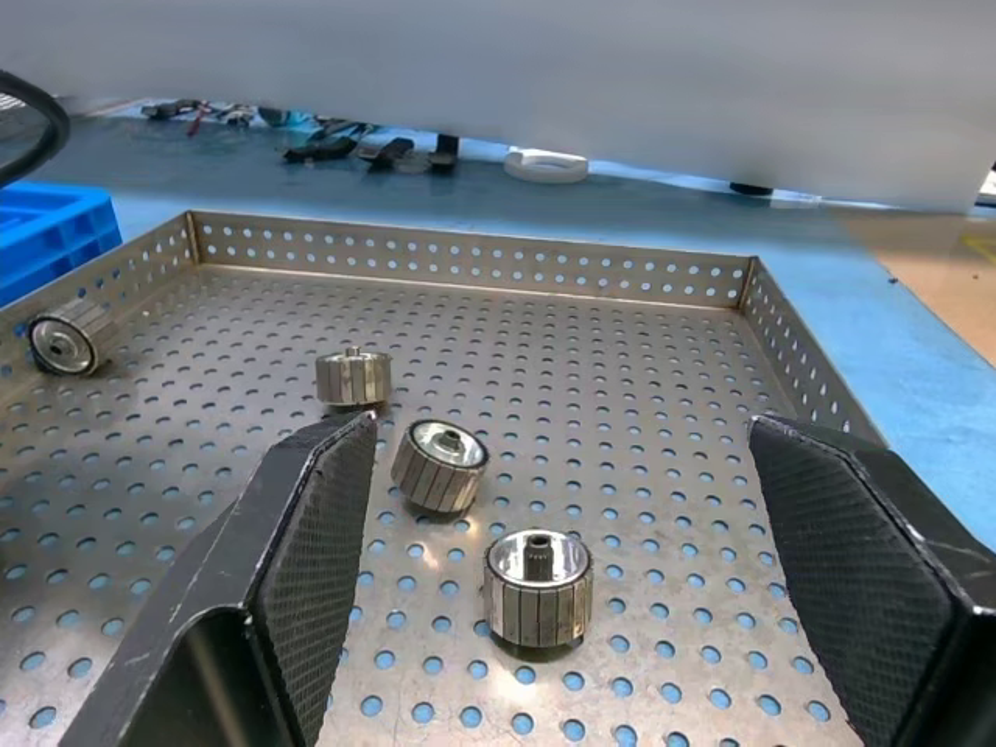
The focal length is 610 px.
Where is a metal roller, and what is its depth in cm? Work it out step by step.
Location: (441, 459)
Edges: (397, 451), (480, 480)
Apparent size = sqrt((480 - 397)^2 + (480 - 451)^2) = 88 px
Actual size ≈ 3.5 cm
Depth = focal length * actual size / apparent size = 610 * 3.5 / 88 = 24.3 cm
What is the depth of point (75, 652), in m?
0.19
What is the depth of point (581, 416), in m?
0.31
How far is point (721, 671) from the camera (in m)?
0.19
